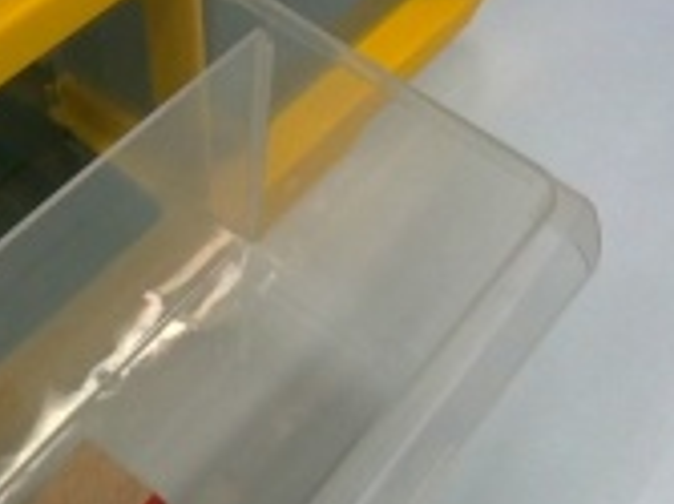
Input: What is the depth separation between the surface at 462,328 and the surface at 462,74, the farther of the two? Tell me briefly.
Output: The gap is 17.7 cm.
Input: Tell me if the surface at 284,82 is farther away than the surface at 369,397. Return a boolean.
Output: False
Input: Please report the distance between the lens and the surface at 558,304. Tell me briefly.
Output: Close to 15.5 cm.
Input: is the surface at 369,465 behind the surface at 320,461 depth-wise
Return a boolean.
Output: False
